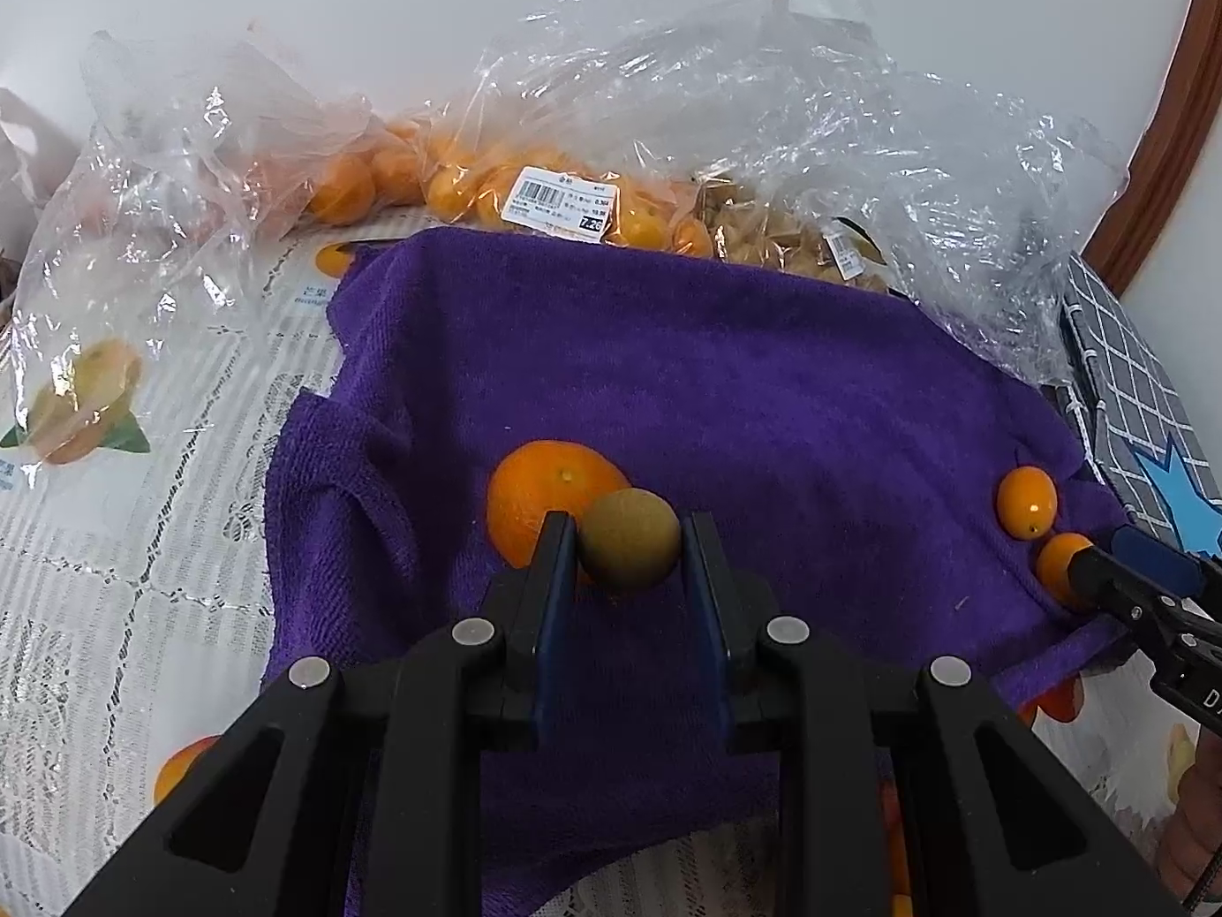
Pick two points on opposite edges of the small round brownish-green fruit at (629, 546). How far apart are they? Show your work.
Actual size ≈ 2.3 cm
Opposite edges: (629, 488), (629, 591)
Size in pixels = 591 − 488 = 103 px
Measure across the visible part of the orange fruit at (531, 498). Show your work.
Actual size ≈ 3.6 cm
Opposite edges: (489, 532), (593, 450)
Size in pixels = √((593 − 489)² + (532 − 450)²) = 132 px
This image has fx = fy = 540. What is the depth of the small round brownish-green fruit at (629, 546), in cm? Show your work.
Depth = focal length × actual size / size in pixels = 540 × 2.3 / 103 = 12.1 cm
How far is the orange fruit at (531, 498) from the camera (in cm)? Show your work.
Depth = focal length × actual size / size in pixels = 540 × 3.6 / 132 = 14.7 cm
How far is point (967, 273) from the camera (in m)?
0.296
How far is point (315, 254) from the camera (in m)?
0.236
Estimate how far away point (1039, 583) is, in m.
0.177
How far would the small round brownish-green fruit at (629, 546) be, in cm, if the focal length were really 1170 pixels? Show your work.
Depth = focal length × actual size / size in pixels = 1170 × 2.3 / 103 = 26.1 cm
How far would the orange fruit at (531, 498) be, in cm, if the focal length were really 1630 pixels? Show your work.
Depth = focal length × actual size / size in pixels = 1630 × 3.6 / 132 = 44.5 cm
